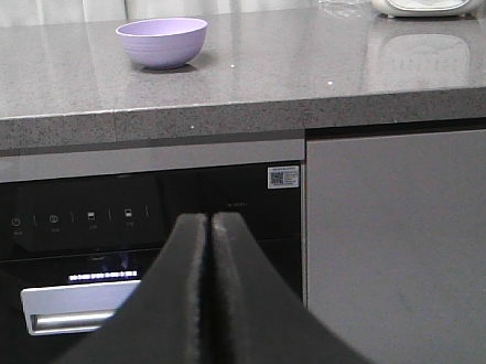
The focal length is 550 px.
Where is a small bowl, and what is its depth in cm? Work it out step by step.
Pixel: (159, 43)
Endpoints: (122, 46), (202, 41)
Size in pixels = √((202 - 122)² + (46 - 41)²) = 80 px
Actual size ≈ 11.3 cm
Distance from the camera = focal length × actual size / size in pixels = 550 × 11.3 / 80 = 77.7 cm
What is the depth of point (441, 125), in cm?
66.6
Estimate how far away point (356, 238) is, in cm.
71.8
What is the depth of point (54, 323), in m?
0.754
